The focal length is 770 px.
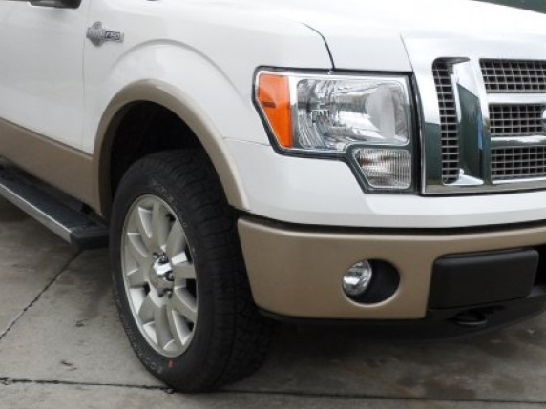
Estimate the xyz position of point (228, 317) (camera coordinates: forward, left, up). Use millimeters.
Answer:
(2457, 143, -365)

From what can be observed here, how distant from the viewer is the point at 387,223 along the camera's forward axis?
2.19m

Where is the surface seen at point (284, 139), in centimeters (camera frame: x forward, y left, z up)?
(219, -3, 19)

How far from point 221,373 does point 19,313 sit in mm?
1314

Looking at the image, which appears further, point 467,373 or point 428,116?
point 467,373

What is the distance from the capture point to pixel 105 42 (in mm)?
2953

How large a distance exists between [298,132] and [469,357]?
4.94 feet

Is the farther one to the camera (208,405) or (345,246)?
(208,405)

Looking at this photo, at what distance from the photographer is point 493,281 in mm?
2286

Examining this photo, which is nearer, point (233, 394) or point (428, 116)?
point (428, 116)

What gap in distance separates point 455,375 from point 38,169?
2190 millimetres

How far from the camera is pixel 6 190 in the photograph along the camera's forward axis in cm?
402

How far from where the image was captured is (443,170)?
2.24 m

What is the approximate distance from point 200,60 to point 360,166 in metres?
0.66

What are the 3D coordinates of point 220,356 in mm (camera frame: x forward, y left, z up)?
(2535, 176, -504)

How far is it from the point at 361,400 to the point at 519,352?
0.87 meters

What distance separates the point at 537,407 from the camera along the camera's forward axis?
9.17 ft

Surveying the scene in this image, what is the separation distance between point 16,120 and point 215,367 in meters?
1.91

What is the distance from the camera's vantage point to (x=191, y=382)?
268 cm

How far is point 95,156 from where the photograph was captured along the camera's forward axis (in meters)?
3.06

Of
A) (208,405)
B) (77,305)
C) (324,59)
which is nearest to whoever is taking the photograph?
(324,59)

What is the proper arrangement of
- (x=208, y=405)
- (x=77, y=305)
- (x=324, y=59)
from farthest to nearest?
(x=77, y=305) → (x=208, y=405) → (x=324, y=59)

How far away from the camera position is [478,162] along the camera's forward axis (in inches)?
89.8
